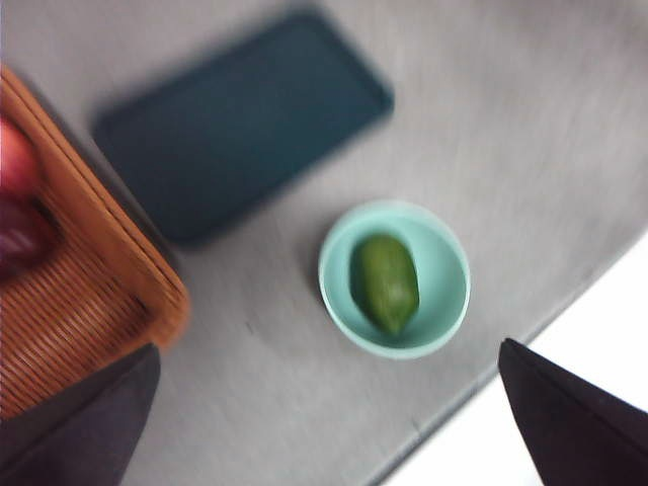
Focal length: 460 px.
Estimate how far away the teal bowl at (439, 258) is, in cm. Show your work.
Actual span ≈ 12.3 cm
Opposite edges: (319, 279), (470, 279)
Span in the image = 470 − 319 = 151 px
Depth = focal length × actual span / span in the image = 460 × 12.3 / 151 = 37.5 cm
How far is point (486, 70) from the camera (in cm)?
51.3
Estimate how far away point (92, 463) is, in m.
0.094
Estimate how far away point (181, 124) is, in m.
0.450
